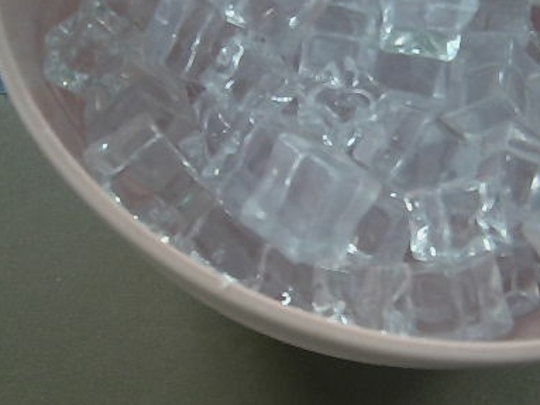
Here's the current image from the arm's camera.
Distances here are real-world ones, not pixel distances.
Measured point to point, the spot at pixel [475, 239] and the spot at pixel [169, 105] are 8.7 centimeters apart.
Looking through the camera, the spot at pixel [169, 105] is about 17.5 centimeters away.
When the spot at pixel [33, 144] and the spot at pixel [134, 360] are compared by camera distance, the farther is the spot at pixel [33, 144].
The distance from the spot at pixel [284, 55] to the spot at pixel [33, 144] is 10.5 centimeters.
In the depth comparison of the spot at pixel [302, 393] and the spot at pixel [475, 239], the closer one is the spot at pixel [475, 239].
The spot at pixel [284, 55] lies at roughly 18.7 centimeters from the camera.
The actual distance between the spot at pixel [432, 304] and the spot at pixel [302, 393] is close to 6.7 centimeters.
